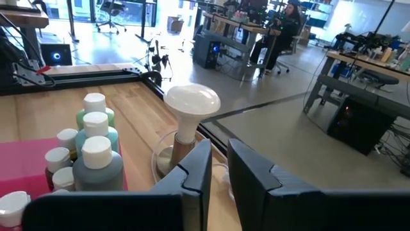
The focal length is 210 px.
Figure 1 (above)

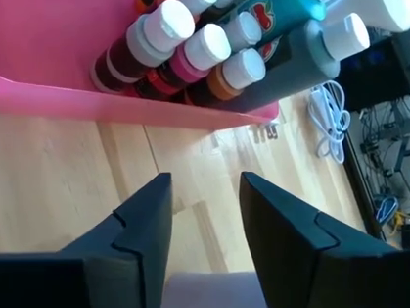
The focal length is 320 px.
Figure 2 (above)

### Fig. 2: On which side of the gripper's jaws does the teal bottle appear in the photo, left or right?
right

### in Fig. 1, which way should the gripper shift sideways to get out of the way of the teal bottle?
right

